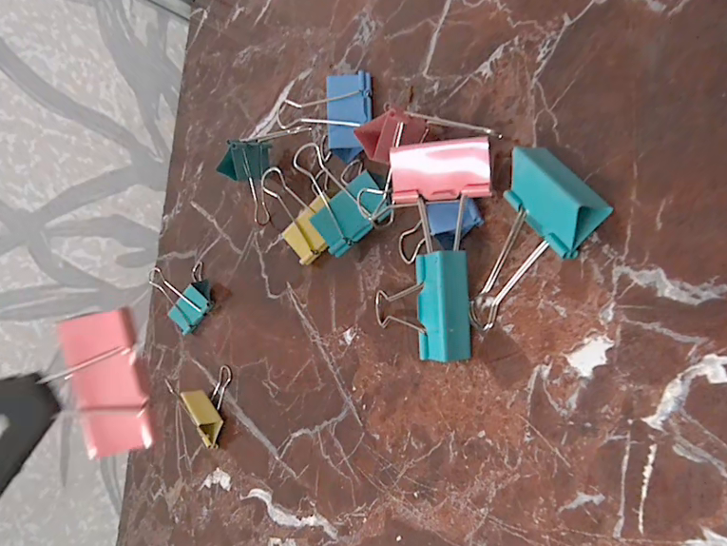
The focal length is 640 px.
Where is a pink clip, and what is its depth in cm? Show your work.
Pixel: (446, 169)
Edges: (390, 176), (490, 166)
Size in the image = sqrt((490 - 390)**2 + (176 - 166)**2) = 100 px
True size ~ 5.1 cm
Distance from the camera = focal length * true size / size in the image = 640 * 5.1 / 100 = 32.6 cm
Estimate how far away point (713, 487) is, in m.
0.23
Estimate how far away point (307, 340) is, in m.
0.45
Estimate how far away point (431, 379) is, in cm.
34.7
